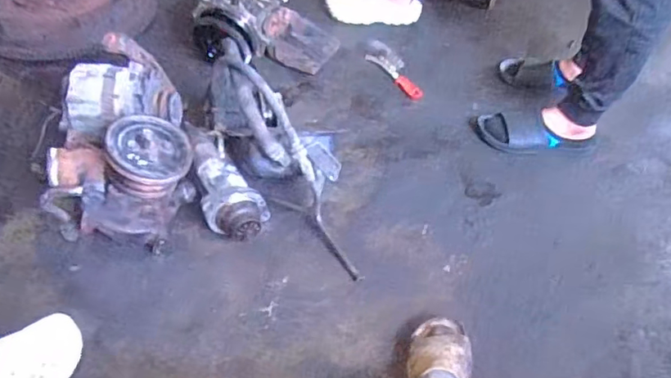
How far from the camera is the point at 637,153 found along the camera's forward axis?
1.358m

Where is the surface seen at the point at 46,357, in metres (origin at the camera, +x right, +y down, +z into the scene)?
(-0.474, 0.278, 0.872)

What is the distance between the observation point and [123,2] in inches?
62.80

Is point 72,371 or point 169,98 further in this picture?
point 169,98

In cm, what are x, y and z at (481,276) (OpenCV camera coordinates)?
(30.3, 18.4, 109.0)

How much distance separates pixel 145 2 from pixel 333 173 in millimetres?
974

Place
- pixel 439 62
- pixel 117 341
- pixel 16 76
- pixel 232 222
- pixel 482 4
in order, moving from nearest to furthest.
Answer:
pixel 117 341, pixel 232 222, pixel 16 76, pixel 439 62, pixel 482 4

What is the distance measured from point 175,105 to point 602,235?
99.1cm

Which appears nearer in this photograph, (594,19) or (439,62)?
(594,19)

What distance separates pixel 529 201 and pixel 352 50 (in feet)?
2.229

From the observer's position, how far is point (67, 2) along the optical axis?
145.7 centimetres

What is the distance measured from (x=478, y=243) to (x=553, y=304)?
200 mm

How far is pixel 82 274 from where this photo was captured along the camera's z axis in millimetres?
1044

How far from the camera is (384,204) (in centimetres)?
121.7

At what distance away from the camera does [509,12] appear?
1835 mm

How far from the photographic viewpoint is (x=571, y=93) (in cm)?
127.3

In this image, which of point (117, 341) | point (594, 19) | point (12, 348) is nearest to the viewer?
point (12, 348)

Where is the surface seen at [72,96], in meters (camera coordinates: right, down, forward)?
(-0.539, -0.185, 1.134)

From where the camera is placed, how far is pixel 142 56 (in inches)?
45.72

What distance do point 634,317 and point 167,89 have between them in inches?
42.49

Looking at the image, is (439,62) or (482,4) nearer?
(439,62)

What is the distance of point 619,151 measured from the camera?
1350mm

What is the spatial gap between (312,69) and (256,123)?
510mm
